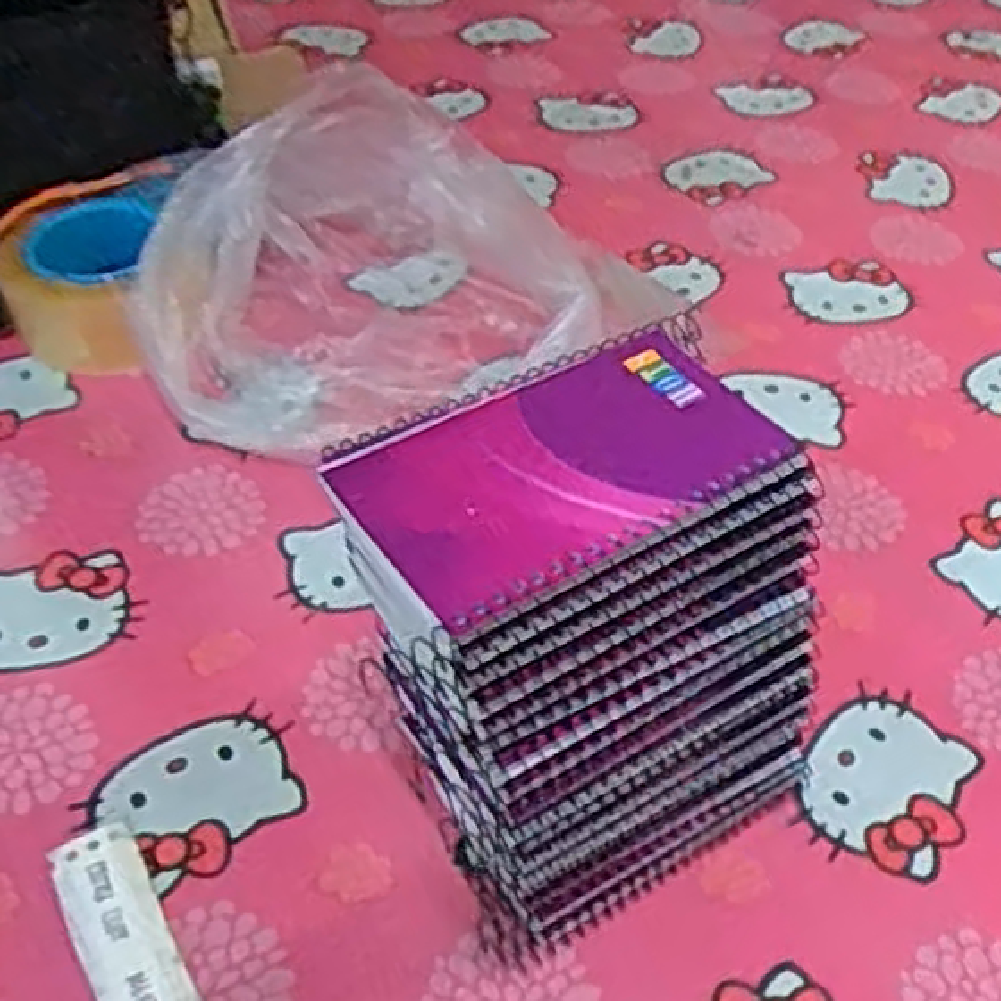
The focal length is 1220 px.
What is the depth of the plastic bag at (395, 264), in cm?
72.9
